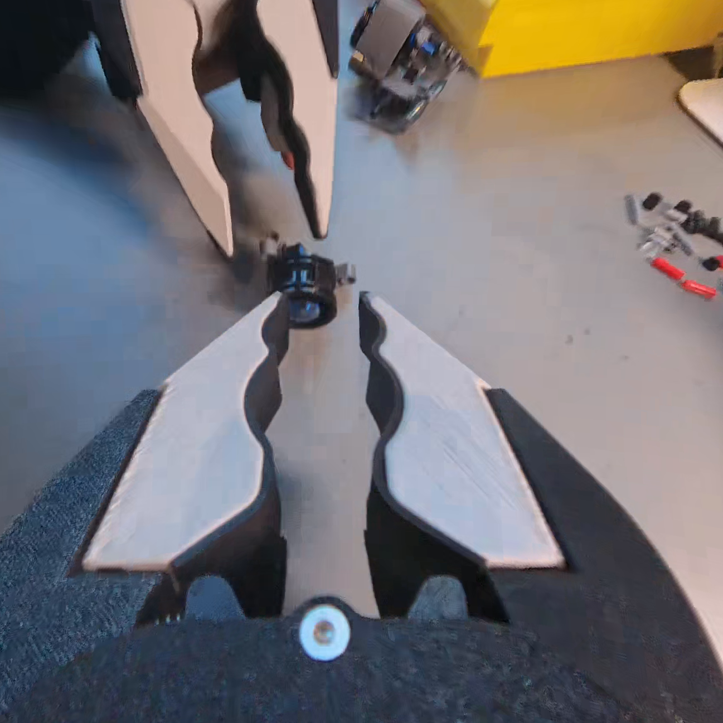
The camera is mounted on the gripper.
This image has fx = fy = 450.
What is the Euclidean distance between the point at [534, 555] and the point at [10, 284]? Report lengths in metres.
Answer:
Close to 0.23m.
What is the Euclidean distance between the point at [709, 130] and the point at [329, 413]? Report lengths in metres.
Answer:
Close to 0.35m.
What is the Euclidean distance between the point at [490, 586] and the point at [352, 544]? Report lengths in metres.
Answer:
Close to 0.11m.
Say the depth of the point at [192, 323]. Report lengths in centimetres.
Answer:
Maybe 19cm.
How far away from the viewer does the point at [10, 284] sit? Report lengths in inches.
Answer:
Looks like 7in.
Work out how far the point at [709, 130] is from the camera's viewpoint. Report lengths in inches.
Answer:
Its depth is about 13in.
